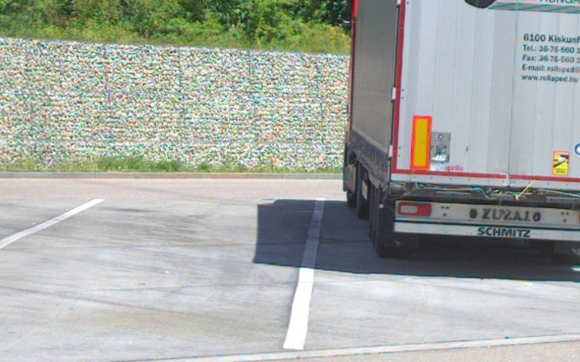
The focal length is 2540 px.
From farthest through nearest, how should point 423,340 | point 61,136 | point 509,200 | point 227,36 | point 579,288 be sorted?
point 227,36, point 61,136, point 509,200, point 579,288, point 423,340

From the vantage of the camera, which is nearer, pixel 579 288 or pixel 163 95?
pixel 579 288

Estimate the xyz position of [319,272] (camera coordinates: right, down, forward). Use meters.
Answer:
(0.31, 0.94, 26.37)

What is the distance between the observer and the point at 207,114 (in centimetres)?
5324

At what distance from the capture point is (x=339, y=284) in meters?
25.3

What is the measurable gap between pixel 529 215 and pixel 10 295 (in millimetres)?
6760

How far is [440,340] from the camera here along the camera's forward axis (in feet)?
65.9

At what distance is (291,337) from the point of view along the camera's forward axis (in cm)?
1990

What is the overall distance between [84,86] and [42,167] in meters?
3.11

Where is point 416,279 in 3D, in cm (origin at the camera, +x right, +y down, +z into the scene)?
(129, 100, 2604)

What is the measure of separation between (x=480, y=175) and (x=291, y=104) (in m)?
28.3

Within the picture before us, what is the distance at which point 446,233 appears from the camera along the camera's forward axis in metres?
29.6

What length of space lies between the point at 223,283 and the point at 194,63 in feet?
94.3

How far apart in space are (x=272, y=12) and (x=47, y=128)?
9564 mm

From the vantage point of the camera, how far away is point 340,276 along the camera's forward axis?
26277mm

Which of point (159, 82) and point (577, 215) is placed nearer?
point (577, 215)

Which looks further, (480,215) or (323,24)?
(323,24)

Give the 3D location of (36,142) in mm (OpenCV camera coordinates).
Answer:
(-4975, -753, 50012)

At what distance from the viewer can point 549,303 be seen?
23905 mm

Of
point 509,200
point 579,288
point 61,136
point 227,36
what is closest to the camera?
point 579,288

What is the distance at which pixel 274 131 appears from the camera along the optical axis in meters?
54.5

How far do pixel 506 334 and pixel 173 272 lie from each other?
18.7 ft

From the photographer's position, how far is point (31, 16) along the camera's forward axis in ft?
171
